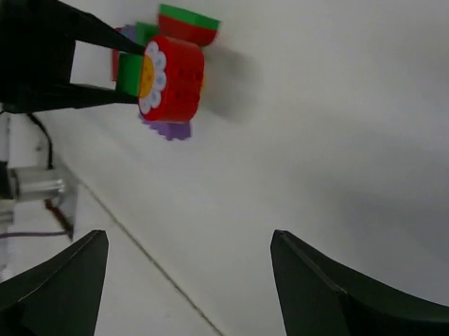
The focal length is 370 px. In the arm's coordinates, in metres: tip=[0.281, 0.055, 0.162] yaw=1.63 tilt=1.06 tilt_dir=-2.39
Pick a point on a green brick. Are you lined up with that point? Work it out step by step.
Green brick: at (183, 15)
Where the gripper would land if lowered vertically: (374, 195)
Error right in the image ≈ -0.172 m
Error up in the image ≈ 0.159 m
Image right, in the arm's axes = (cos(yaw), sin(yaw)) = (cos(1.63), sin(1.63)) = (-0.059, 0.998)
Image up, in the arm's axes = (-sin(yaw), cos(yaw)) = (-0.998, -0.059)
Move = error right × image right + error up × image up = -0.172 × (-0.059, 0.998) + 0.159 × (-0.998, -0.059) = (-0.149, -0.181) m
Target = tip + move = (0.281, 0.055) + (-0.149, -0.181) = (0.132, -0.126) m
Length of the move = √((-0.149)² + (-0.181)²) = 0.234 m
Lined up (within 0.02 m)? 0.234 ≥ 0.02, so no
